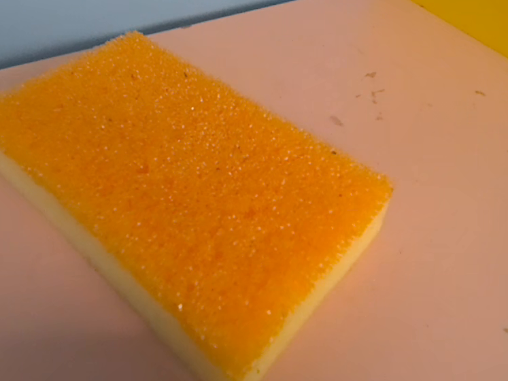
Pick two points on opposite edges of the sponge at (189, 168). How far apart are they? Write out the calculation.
Actual size ≈ 7.1 cm
Opposite edges: (93, 265), (255, 103)
Size in pixels = √((255 - 93)² + (265 - 103)²) = 229 px
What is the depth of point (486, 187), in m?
0.16
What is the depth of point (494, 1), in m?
0.22
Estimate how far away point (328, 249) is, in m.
0.12
